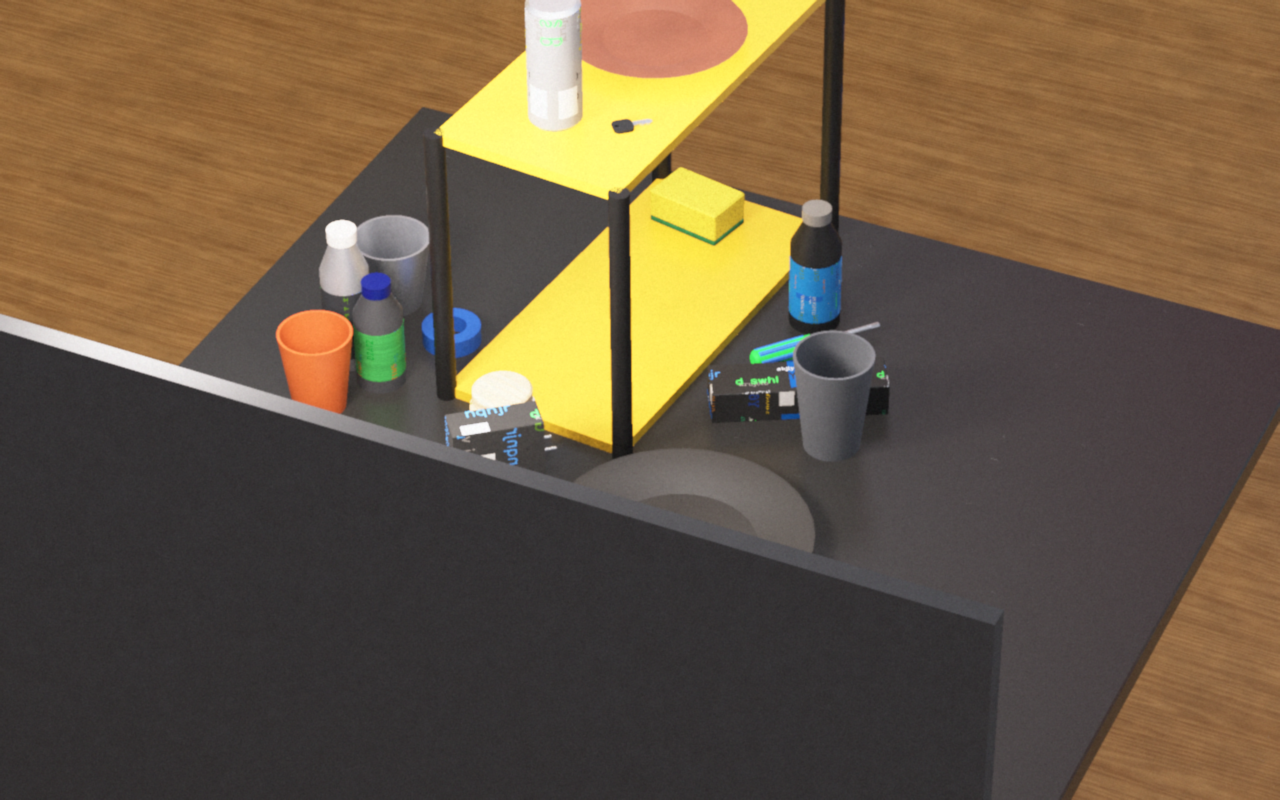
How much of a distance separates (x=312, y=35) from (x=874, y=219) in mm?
983

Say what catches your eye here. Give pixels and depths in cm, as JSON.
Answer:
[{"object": "bottle", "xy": [815, 271], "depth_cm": 383.2}, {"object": "cup", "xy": [317, 358], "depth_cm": 371.3}]

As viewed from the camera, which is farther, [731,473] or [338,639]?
[731,473]

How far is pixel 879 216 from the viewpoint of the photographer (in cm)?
539.6

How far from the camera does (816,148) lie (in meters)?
5.536

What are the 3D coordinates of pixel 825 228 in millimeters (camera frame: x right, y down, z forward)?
(189, -175, 3818)

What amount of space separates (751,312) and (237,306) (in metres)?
0.539

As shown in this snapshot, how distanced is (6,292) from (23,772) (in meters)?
1.794

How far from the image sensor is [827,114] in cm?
391.6

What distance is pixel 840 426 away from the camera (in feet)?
12.082

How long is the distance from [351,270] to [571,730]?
74.3 centimetres

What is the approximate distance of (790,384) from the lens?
3756 mm

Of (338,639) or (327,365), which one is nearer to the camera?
(338,639)

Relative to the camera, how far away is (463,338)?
3850mm

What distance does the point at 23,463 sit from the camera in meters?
3.314

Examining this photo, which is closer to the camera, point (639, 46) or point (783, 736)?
point (783, 736)

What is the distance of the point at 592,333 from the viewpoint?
3868mm

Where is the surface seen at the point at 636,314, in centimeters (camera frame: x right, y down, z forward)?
(-0.4, -8.9, 389.4)
